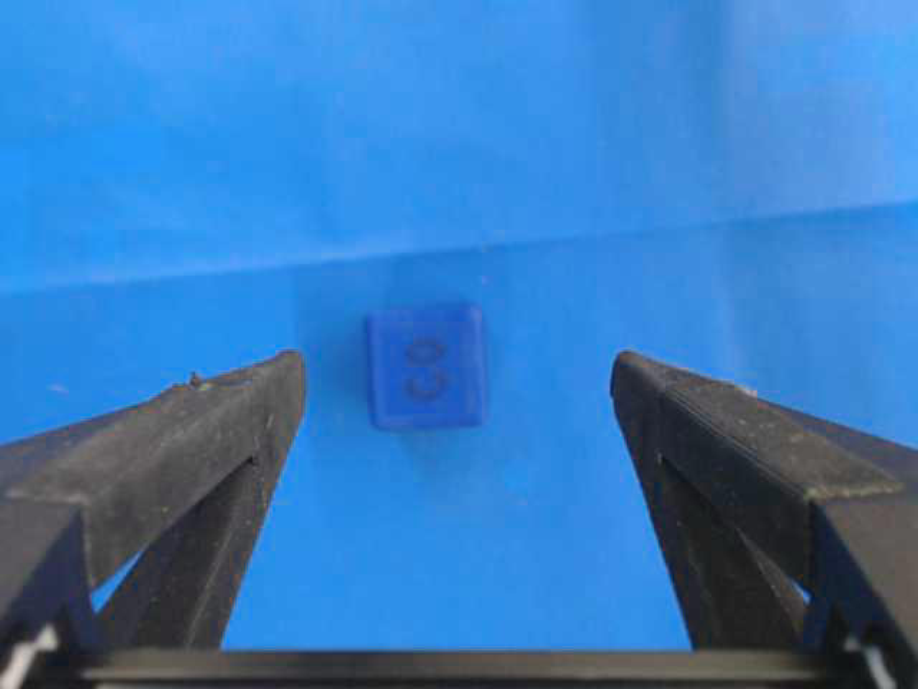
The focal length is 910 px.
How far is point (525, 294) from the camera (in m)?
0.345
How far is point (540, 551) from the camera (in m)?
0.345
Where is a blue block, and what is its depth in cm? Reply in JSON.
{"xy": [428, 373], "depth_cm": 30.8}
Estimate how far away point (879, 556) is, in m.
0.088
